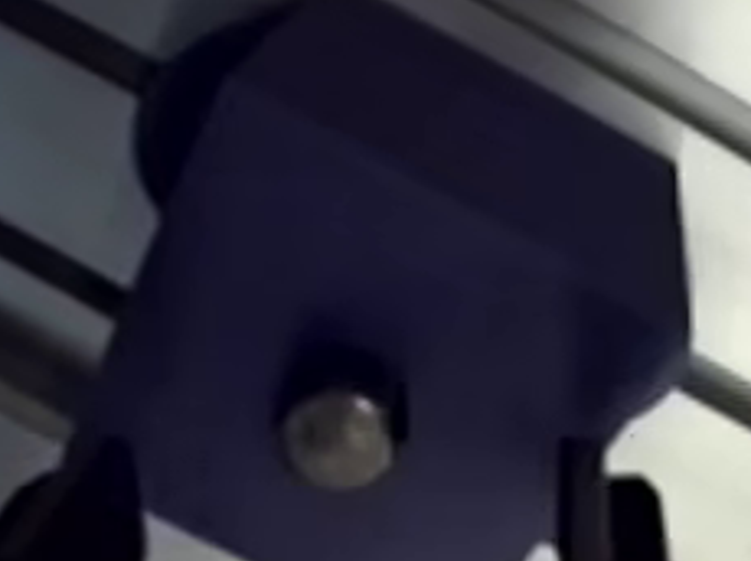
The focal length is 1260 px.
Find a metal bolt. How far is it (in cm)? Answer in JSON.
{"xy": [337, 425], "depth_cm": 17.4}
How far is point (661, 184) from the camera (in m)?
0.222
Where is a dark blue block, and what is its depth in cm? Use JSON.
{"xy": [422, 229], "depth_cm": 17.0}
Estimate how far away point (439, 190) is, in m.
0.169
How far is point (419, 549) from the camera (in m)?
0.194
